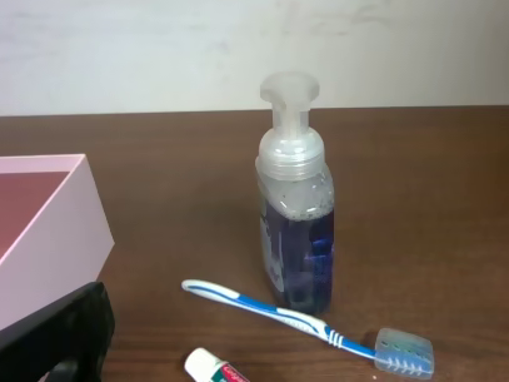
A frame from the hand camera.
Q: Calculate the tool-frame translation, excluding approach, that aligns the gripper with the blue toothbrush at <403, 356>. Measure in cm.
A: Right 5.9 cm, down 14.6 cm.
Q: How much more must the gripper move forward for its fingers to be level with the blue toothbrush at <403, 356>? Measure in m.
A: Approx. 0.105 m.
